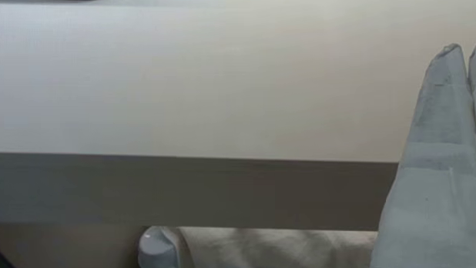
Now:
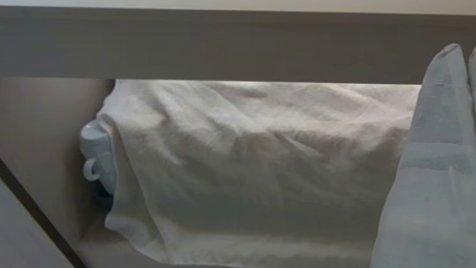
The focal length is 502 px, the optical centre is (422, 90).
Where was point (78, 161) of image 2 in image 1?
out of view
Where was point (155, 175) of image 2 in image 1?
out of view
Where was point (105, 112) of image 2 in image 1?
hidden
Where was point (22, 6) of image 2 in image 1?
[101, 154]
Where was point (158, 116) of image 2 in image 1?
hidden
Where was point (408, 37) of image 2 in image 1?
out of view
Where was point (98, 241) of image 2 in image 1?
out of view
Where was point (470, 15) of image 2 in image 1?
out of view
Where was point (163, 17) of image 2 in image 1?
[303, 170]
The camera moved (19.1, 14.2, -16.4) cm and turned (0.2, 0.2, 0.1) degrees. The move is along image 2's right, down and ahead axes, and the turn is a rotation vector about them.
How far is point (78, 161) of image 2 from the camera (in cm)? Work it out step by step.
Same point in image 1: out of view, so can't triangulate
Estimated depth ≈ 86.1 cm
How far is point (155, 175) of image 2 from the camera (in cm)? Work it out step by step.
Same point in image 1: out of view, so can't triangulate
Estimated depth ≈ 87.2 cm
